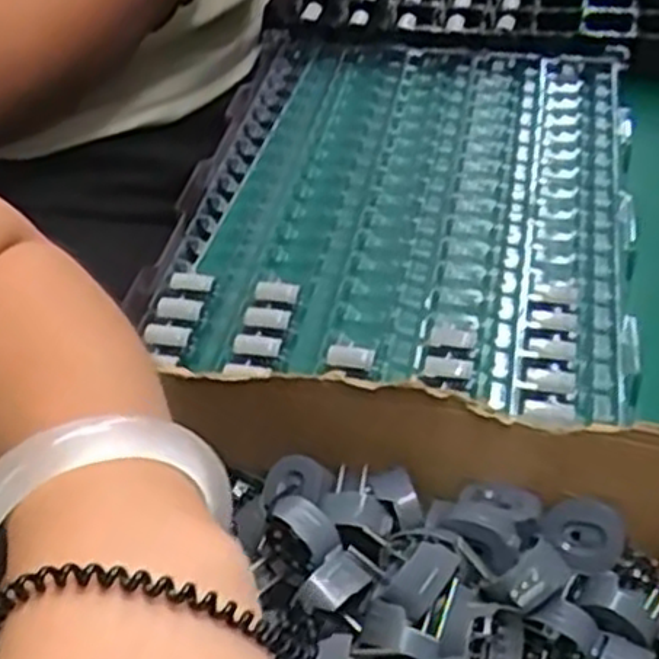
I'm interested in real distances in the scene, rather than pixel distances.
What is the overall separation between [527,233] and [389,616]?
0.864 ft

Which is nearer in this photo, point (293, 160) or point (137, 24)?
point (293, 160)

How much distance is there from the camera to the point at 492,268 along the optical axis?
47.9 centimetres

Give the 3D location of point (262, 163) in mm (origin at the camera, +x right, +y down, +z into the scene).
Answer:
(-39, -93, 541)

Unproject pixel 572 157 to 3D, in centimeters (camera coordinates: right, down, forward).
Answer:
(13.5, -9.3, 54.0)

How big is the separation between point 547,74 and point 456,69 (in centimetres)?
5.6

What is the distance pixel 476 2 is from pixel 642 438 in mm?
435

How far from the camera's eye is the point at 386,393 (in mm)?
321

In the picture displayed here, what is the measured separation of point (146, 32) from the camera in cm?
71.9

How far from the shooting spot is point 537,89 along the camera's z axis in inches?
23.28

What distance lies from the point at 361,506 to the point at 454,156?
0.281 m

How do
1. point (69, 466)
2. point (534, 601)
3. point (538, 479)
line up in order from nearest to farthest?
point (69, 466), point (534, 601), point (538, 479)

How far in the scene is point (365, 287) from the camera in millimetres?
456

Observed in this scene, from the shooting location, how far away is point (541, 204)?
502 millimetres

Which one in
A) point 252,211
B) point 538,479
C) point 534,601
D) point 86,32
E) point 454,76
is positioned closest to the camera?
point 534,601

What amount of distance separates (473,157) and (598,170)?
6.9 cm

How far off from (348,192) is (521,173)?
9.6 cm

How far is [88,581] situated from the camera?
0.508 ft

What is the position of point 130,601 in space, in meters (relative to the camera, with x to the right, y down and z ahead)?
(-0.034, 0.047, 0.154)

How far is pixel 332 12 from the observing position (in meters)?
0.651

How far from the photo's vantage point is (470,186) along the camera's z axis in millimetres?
521

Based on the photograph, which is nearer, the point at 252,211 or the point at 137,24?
the point at 252,211

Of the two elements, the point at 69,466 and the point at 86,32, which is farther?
the point at 86,32
